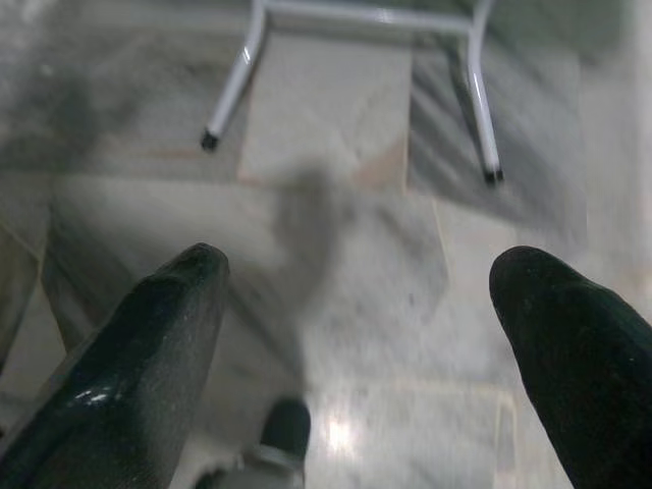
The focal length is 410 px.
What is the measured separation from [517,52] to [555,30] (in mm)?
110

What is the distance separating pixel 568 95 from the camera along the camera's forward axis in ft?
2.605

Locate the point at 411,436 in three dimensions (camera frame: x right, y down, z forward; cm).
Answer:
(12.8, 29.9, 62.4)

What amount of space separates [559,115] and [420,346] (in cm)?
51.7

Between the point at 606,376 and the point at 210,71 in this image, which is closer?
the point at 606,376

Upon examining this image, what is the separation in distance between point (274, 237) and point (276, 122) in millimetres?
213

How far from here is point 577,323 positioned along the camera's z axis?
69 millimetres

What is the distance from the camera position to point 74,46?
83.8 cm

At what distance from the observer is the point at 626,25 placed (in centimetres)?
84.4

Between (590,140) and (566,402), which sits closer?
(566,402)

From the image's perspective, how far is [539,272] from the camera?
8.5cm

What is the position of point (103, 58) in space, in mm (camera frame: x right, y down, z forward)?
(-455, -370, 829)

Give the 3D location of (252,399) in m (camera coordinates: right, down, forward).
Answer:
(-0.116, 0.246, 0.633)

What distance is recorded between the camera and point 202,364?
0.264ft

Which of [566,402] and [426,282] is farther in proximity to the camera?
[426,282]

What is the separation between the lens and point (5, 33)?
843 millimetres

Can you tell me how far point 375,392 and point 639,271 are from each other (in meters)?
0.494

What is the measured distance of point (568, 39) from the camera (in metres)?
0.831

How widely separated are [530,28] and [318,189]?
1.846 feet

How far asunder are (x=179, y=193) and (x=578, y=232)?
0.695 metres

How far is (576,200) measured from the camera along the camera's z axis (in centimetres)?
72.2
